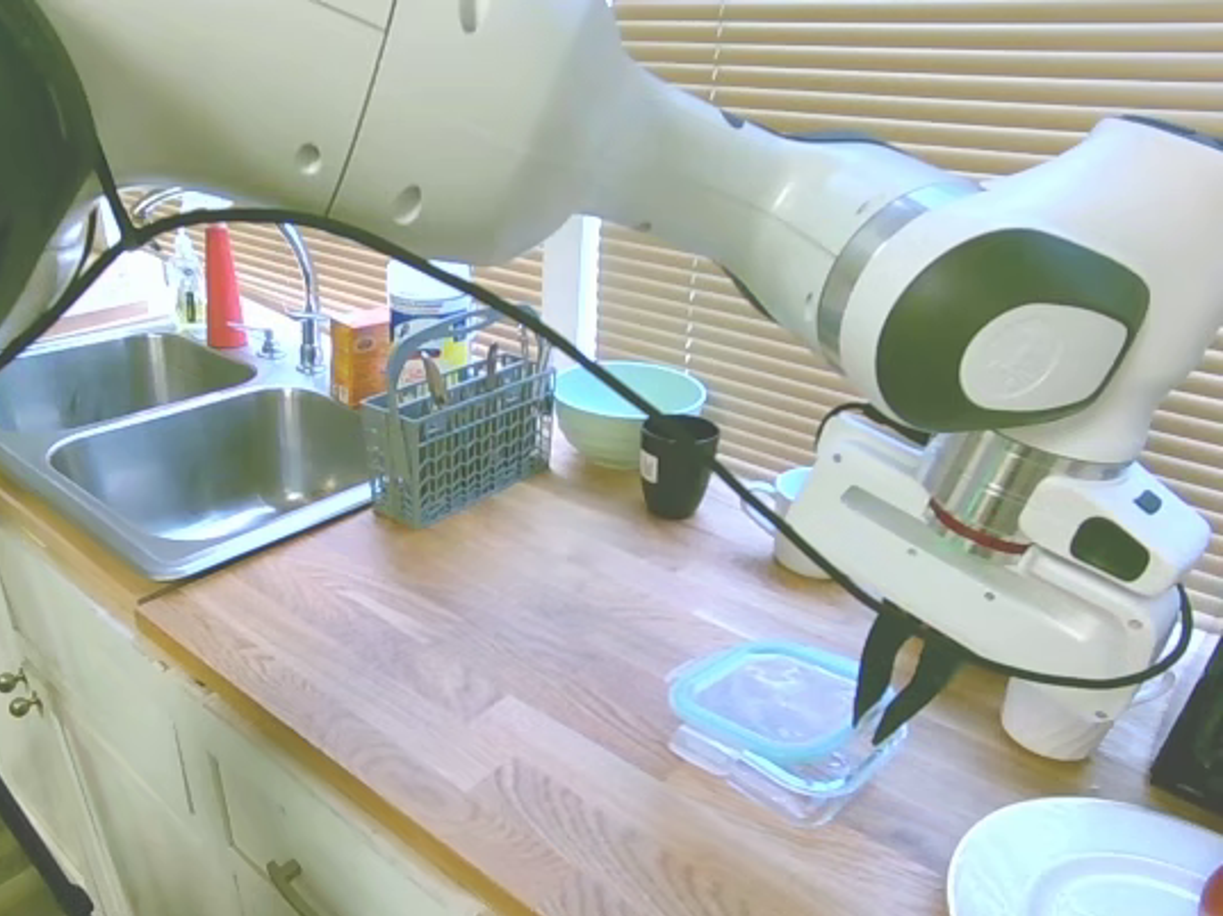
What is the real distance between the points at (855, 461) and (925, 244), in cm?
17.8
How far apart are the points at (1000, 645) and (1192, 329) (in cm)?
17.3
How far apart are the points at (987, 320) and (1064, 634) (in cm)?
19.3
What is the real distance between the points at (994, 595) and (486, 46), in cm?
37.5
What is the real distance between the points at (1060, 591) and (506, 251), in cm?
32.9
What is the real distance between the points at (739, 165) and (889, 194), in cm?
6.8
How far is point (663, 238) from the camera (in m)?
0.415
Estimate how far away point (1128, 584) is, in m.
0.401
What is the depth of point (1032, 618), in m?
0.445
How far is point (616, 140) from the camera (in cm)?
35.5
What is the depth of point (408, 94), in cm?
23.7
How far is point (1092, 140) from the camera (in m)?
0.349
